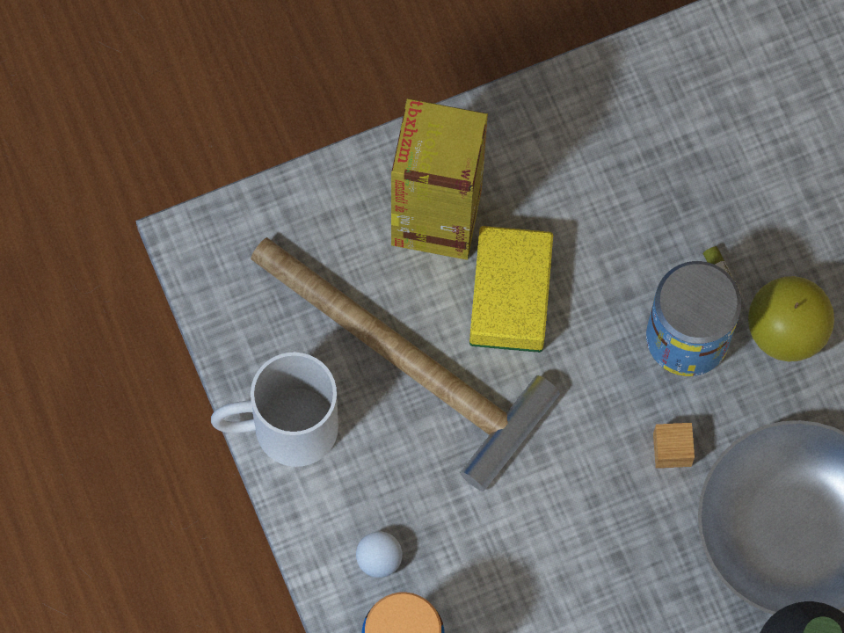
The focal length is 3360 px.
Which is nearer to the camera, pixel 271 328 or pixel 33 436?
pixel 271 328

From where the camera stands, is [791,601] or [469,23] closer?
[791,601]

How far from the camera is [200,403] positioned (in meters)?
3.720

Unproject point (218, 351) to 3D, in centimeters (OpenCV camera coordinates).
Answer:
(-18.0, 3.1, 296.3)

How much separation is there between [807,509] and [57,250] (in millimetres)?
1156

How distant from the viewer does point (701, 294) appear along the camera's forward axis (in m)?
2.867

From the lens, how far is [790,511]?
292.1cm

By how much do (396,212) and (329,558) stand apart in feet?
1.003

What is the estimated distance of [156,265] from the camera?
298.6 cm

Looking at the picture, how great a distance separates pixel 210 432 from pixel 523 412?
85.3 centimetres

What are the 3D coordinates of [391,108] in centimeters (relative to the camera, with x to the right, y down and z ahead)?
(-3.5, -23.7, 382.4)

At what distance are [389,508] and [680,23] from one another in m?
0.526

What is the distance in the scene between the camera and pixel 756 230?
3.000m

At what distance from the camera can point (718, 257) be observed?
9.771 feet

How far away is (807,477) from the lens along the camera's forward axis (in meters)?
2.929

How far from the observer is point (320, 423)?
283.4 centimetres
